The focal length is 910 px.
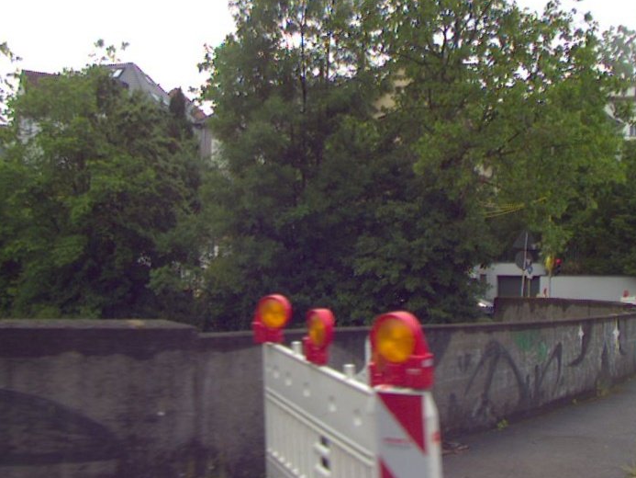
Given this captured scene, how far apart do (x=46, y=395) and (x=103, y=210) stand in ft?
117

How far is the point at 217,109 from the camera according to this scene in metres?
36.9

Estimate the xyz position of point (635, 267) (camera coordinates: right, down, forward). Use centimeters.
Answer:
(1548, 136, 4590)

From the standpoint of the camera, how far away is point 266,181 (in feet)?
99.3

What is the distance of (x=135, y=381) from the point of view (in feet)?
18.1

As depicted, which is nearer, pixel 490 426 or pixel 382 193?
pixel 490 426

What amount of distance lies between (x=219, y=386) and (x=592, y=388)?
724cm

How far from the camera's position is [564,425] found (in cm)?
940

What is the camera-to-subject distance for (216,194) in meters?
31.1

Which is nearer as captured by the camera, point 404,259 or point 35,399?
point 35,399

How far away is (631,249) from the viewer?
4680 centimetres

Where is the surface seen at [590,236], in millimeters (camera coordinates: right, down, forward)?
(13917, -76, 48039)

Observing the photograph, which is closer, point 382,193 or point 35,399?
point 35,399

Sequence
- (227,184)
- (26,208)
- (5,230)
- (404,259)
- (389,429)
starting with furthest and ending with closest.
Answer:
(26,208) > (5,230) > (227,184) > (404,259) > (389,429)

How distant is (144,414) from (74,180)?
35287 mm

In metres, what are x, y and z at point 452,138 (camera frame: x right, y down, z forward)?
(4.06, -2.91, 28.28)

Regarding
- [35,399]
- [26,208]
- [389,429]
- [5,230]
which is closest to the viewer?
[35,399]

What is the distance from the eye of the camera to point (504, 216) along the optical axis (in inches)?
2061

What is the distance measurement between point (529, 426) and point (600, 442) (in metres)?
0.77

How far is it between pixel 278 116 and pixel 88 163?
8959mm

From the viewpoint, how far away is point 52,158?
3690 centimetres

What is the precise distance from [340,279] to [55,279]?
14924 millimetres

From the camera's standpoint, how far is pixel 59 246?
1394 inches
